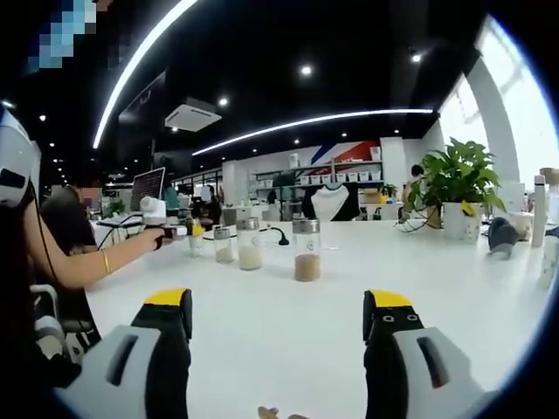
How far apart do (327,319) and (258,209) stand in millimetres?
3698

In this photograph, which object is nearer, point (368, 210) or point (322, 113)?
point (368, 210)

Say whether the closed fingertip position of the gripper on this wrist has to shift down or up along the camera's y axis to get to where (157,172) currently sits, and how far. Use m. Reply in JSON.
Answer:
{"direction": "up", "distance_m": 0.249}

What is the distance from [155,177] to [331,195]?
1129mm

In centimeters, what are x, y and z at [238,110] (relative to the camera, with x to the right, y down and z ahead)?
(-83.7, -213.0, 349.5)

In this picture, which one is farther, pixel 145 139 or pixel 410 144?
pixel 410 144

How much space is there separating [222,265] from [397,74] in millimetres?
3560

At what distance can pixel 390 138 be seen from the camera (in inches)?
161.45

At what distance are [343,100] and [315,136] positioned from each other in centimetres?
203.2

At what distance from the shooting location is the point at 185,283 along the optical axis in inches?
13.39

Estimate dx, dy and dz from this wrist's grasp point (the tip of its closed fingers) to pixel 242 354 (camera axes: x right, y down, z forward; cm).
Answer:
(-4.9, 10.5, 2.6)

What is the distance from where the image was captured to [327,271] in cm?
38.0

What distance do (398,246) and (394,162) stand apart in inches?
185.75

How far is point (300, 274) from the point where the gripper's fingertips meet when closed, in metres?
0.23

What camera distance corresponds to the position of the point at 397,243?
1.674 ft

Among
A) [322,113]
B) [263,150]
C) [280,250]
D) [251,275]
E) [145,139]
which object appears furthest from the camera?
[263,150]

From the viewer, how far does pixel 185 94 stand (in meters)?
2.56

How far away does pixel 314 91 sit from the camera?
9.460 ft

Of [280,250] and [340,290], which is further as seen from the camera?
[280,250]

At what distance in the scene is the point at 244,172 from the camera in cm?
599.2

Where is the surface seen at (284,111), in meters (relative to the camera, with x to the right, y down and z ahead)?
(0.161, -2.183, 3.687)

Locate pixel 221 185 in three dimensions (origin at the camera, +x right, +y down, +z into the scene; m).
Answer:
(-1.773, -0.768, 5.673)

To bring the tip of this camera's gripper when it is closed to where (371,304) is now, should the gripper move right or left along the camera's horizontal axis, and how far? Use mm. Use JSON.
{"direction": "right", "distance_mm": 43}

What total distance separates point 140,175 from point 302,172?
4.93m

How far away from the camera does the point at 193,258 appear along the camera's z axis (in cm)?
51.1

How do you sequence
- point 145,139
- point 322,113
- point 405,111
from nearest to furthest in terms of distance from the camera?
point 145,139 → point 405,111 → point 322,113

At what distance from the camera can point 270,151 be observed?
5734 mm
